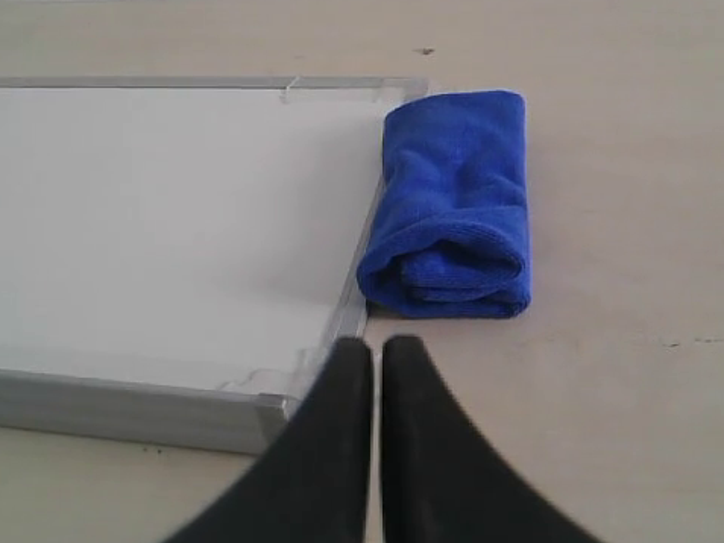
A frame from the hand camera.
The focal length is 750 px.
The camera sees the blue cloth at a depth of 35 cm.
The blue cloth has a width of 8 cm.
In this image, the depth of the whiteboard is roughly 42 cm.
